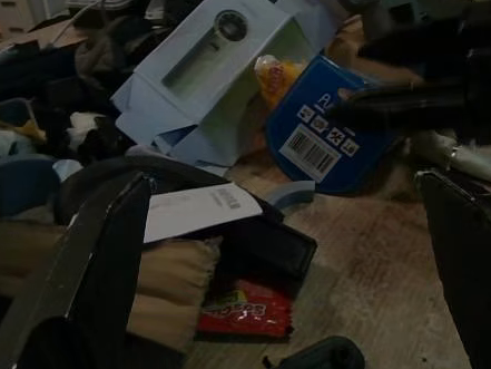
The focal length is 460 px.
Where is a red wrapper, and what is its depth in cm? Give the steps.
Location: (245, 310)
Edges: (243, 335), (248, 281)
Size in the image = sqrt((248 - 243)^2 + (335 - 281)^2) = 54 px
Real size ≈ 2.5 cm
Distance from the camera = focal length * real size / size in the image = 460 * 2.5 / 54 = 21.3 cm
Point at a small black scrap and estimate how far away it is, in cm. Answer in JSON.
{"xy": [315, 363], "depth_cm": 18.9}
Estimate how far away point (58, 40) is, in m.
0.540
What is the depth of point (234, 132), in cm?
32.9
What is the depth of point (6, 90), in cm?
32.3
